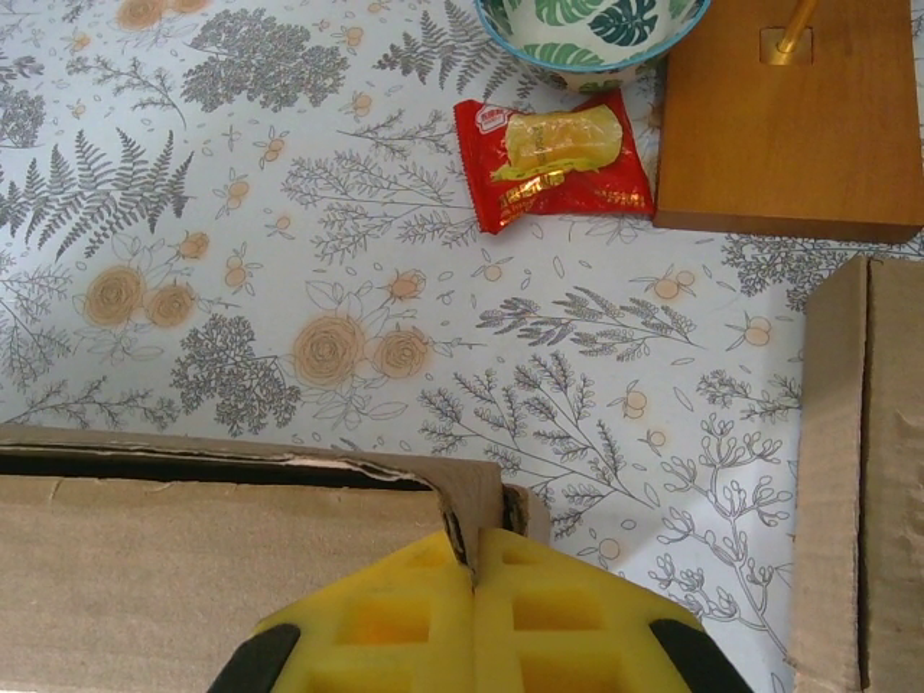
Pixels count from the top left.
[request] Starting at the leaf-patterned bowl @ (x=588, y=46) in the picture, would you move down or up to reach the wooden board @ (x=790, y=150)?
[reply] Down.
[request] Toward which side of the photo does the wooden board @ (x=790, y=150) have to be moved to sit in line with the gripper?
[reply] Left.
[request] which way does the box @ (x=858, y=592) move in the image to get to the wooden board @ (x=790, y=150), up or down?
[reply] Up.
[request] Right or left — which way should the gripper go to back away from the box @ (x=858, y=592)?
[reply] Left.
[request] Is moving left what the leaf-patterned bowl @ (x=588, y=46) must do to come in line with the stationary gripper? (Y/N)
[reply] Y.
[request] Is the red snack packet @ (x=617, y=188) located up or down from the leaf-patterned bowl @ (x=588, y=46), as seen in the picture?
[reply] Down.
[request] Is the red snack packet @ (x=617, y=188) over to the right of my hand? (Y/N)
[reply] Y.
